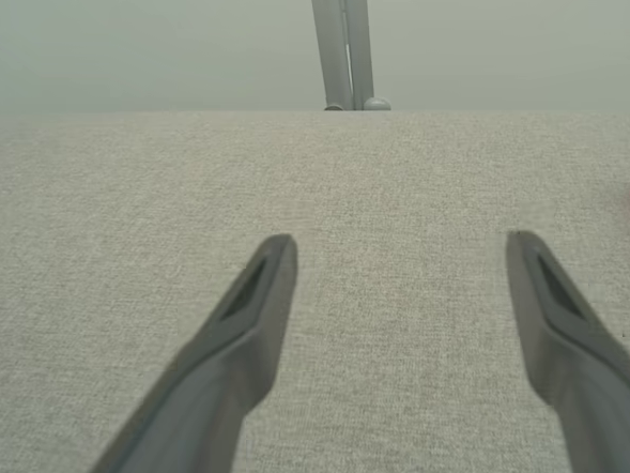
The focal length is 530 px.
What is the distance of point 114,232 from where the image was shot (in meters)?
0.313

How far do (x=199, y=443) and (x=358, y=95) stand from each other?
2.285 ft

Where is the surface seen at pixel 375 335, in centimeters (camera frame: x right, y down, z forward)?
(2.7, 4.2, 22.9)

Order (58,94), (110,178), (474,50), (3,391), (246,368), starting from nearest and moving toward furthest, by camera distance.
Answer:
(246,368), (3,391), (110,178), (474,50), (58,94)

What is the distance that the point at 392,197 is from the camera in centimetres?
30.5

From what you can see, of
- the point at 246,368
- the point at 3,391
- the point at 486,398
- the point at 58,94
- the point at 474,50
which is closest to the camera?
the point at 246,368

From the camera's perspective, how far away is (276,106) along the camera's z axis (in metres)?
0.757

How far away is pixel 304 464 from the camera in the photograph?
19.3 centimetres

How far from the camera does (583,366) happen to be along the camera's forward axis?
0.244ft

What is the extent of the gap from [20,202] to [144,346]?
173 millimetres

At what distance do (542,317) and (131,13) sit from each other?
76.5cm

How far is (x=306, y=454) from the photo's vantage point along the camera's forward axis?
0.640 ft

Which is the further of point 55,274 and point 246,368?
point 55,274

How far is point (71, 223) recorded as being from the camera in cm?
32.9

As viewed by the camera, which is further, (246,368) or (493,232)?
(493,232)

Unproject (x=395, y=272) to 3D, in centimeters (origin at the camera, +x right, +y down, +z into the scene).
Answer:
(3.9, 1.7, 25.6)

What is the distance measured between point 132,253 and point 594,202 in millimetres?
255

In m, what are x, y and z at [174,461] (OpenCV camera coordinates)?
(-0.017, 0.028, 0.069)

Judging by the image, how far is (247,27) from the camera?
69.7 cm

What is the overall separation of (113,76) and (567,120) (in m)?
0.652

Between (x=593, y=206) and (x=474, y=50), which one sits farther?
(x=474, y=50)

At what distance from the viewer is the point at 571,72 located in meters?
0.630

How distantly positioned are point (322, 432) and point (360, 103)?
0.594 meters
